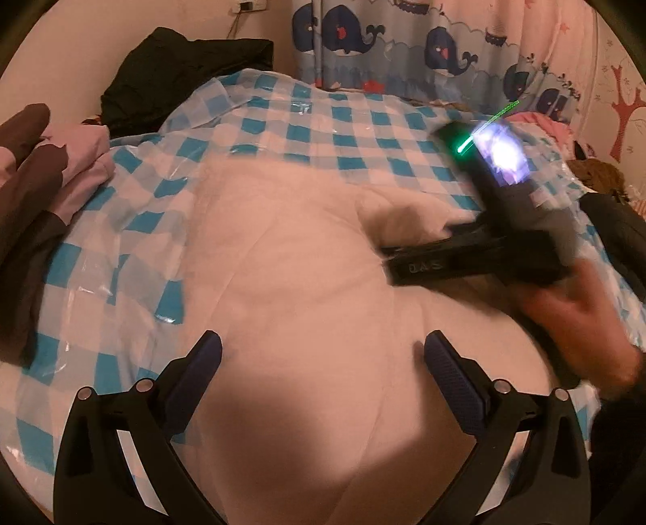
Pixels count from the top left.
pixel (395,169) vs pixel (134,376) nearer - pixel (134,376)
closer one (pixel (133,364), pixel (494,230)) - pixel (494,230)
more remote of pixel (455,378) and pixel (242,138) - pixel (242,138)
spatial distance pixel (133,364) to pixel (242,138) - 47.0 cm
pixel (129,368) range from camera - 14.6 cm
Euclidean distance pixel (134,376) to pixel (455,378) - 22.2 cm
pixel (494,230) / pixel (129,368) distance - 28.1 cm
